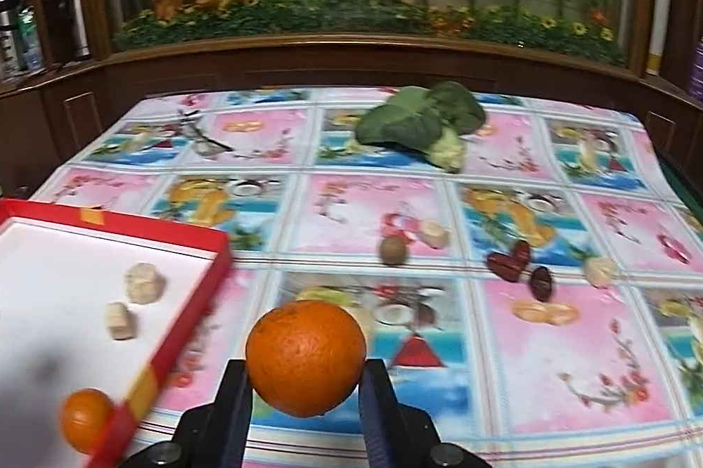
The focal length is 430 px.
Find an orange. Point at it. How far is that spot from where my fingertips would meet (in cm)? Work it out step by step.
Where the fingertips would meet: pixel (305, 384), depth ≈ 12.9 cm
Orange: pixel (305, 358), depth ≈ 10.9 cm
Forward = object depth − fingertip depth = 10.9 − 12.9 = -2.0 cm
Right of the fingertips ≈ 0.0 cm
Down from the fingertips ≈ -1.3 cm
Total distance = √(forward² + right² + down²) = √((-2.0)² + 0.0² + (-1.3)²) = 2.4 cm
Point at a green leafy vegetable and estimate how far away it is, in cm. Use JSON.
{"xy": [419, 121], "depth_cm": 40.3}
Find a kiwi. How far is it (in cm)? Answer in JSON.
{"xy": [392, 249], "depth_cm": 29.3}
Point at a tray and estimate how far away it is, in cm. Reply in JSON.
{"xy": [38, 317], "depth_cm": 26.4}
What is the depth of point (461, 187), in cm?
38.5
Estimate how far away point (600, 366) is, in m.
0.217
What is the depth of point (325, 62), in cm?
113.4
